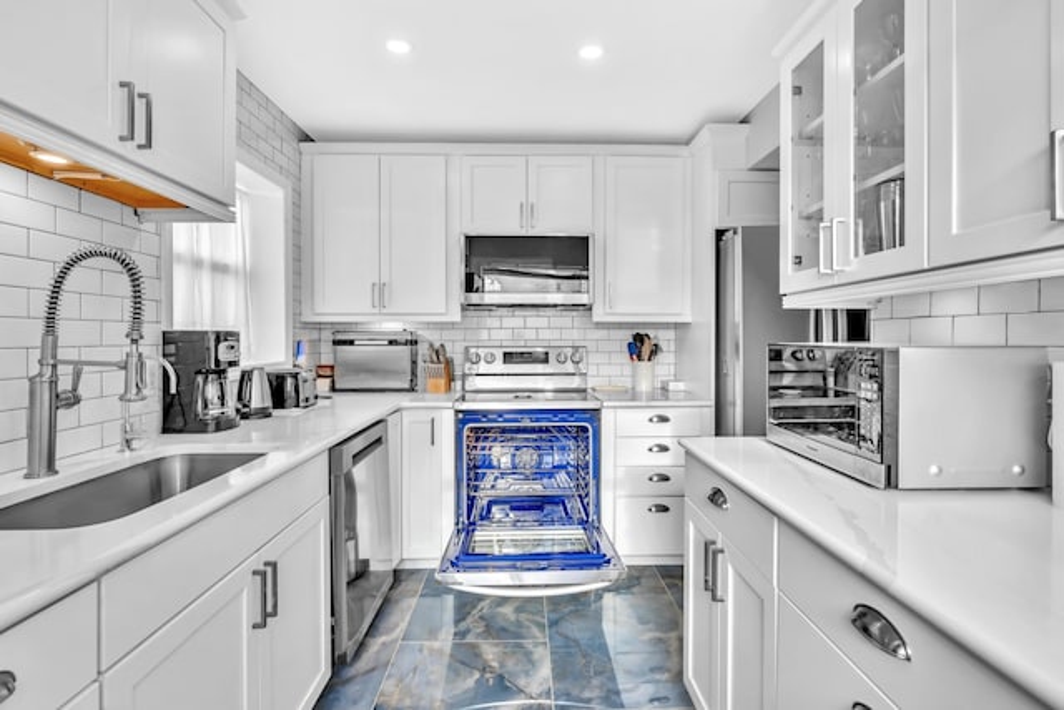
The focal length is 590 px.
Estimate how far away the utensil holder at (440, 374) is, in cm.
360.4
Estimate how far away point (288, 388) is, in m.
2.746
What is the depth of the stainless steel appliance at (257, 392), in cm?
252.1
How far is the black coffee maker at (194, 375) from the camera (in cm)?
209.8
